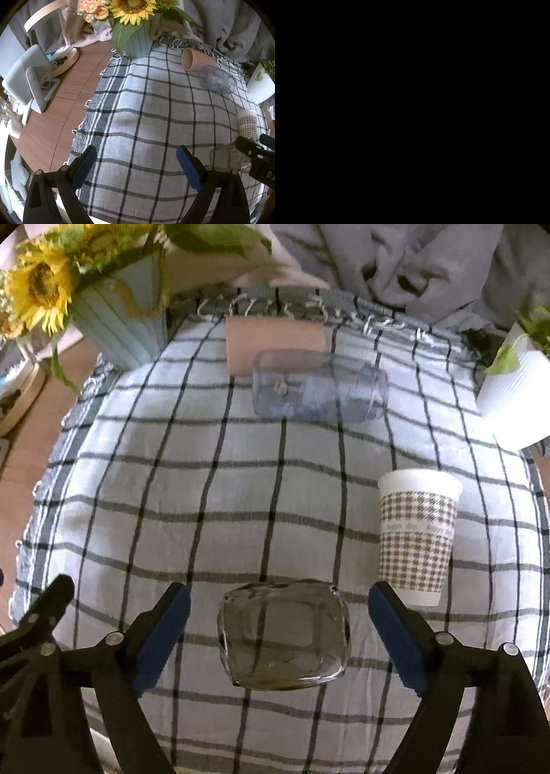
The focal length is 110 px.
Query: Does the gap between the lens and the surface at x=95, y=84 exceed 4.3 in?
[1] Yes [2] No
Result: 1
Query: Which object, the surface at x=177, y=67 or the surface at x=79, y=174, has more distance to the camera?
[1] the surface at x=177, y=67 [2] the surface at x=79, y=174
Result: 1
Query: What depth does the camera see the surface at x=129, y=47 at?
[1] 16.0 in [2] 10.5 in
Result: 2
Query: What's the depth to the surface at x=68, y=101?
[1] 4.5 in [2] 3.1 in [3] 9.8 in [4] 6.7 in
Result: 3
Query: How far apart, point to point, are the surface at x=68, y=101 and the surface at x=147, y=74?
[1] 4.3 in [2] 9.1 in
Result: 2
